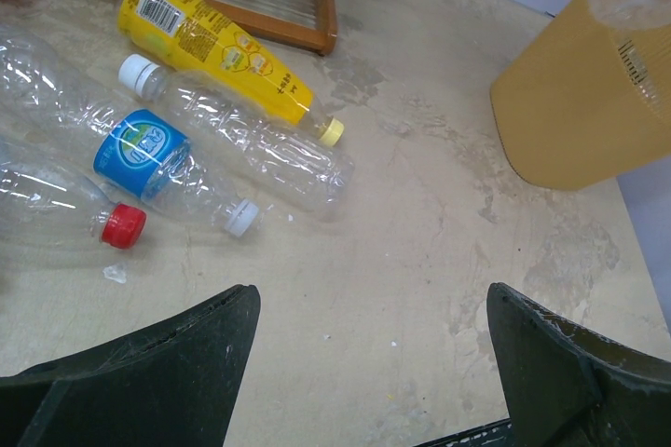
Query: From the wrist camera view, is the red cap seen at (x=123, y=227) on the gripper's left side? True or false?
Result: True.
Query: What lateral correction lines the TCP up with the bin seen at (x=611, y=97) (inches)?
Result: 10.3 in right, more or less.
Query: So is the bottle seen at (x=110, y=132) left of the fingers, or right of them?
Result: I'd say left.
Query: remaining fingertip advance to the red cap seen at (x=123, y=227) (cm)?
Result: It's 10.9 cm.
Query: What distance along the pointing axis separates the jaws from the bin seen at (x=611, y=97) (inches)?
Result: Approximately 13.2 in.
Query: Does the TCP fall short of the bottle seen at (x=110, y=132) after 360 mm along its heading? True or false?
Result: False.
